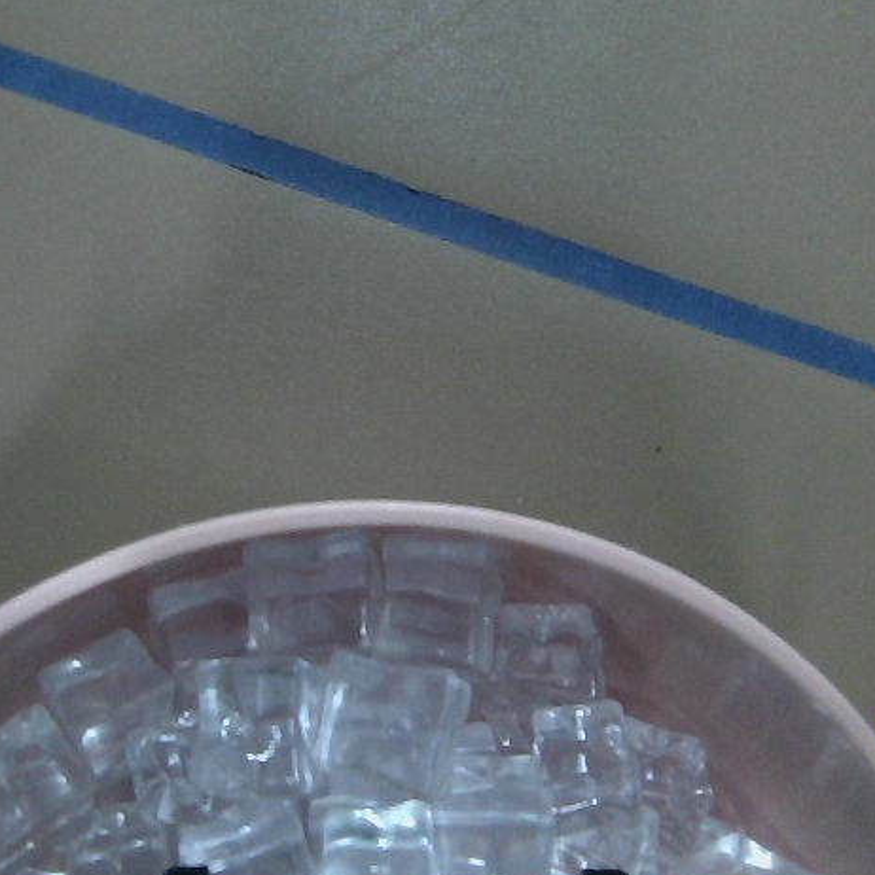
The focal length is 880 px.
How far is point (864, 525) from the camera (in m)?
0.232
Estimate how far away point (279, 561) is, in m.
0.167
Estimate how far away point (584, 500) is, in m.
0.228
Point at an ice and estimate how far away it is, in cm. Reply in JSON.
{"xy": [108, 690], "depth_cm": 18.0}
